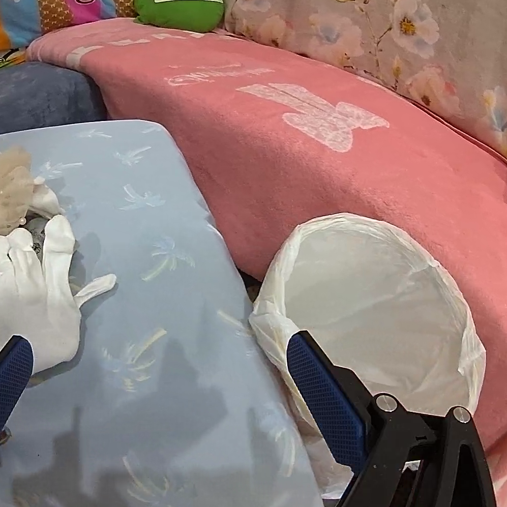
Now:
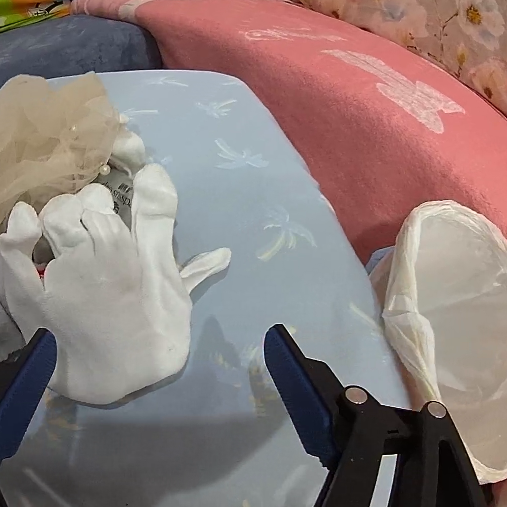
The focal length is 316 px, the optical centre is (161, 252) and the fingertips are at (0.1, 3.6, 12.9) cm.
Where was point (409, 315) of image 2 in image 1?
[268, 315]
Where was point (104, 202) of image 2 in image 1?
[26, 242]
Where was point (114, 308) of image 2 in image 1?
[27, 314]
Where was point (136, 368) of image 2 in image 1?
[39, 355]
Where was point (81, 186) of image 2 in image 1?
[9, 230]
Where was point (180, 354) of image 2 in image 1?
[71, 347]
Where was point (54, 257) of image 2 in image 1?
out of view
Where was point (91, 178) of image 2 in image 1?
[16, 225]
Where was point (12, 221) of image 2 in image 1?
out of view
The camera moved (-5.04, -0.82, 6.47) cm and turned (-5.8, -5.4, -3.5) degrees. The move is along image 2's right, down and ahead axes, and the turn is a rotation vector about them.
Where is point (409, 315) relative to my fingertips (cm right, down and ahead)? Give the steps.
Same point in image 1: (268, 315)
Lens distortion: too large to triangulate
Estimated depth ≈ 13.7 cm
Right of the camera ≈ 14.2 cm
Down from the camera ≈ 3.6 cm
From the fingertips = (right, down, depth) − fingertips = (14.2, 3.6, 13.7) − (0.1, 3.6, 12.9) = (14.1, 0.0, 0.8) cm
Would the fingertips close on that exact spot? no
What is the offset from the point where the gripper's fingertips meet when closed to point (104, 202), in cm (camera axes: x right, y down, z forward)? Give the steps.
Same point in image 1: (26, 242)
Lens distortion: too large to triangulate
Estimated depth ≈ 14.3 cm
Right of the camera = (x − centre x) × depth ÷ focal length = (104 − 161) × 14.3 ÷ 316 = -2.6 cm
Down from the camera = (y − centre y) × depth ÷ focal length = (202 − 252) × 14.3 ÷ 316 = -2.3 cm
From the fingertips = (right, down, depth) − fingertips = (-2.6, -2.3, 14.3) − (0.1, 3.6, 12.9) = (-2.7, -5.9, 1.4) cm
Would the fingertips close on that exact spot? no
